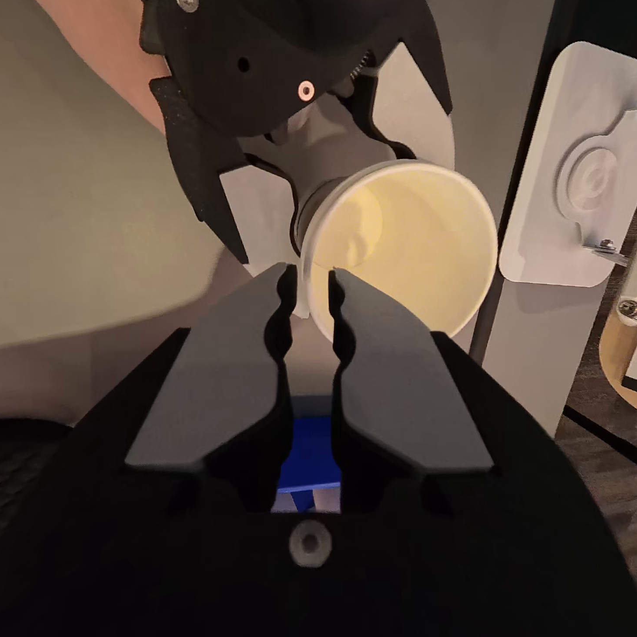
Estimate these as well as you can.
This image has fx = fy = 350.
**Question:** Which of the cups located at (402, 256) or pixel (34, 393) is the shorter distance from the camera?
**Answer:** The cups located at (402, 256).

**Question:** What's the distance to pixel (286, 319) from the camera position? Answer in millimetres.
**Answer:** 102 millimetres.

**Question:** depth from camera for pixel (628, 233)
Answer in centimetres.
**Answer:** 42 centimetres.

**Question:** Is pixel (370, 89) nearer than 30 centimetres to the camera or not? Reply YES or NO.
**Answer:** YES.

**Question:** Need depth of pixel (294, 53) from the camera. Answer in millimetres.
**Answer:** 109 millimetres.

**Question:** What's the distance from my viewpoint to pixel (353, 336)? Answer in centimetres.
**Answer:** 9 centimetres.

